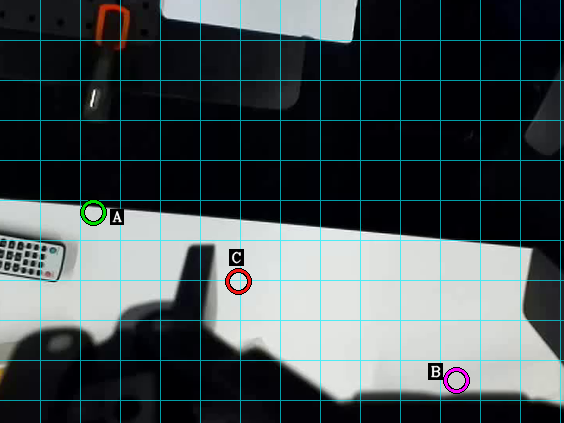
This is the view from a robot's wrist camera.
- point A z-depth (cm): 71.1
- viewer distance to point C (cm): 78.1
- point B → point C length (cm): 38.8
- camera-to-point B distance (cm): 90.7
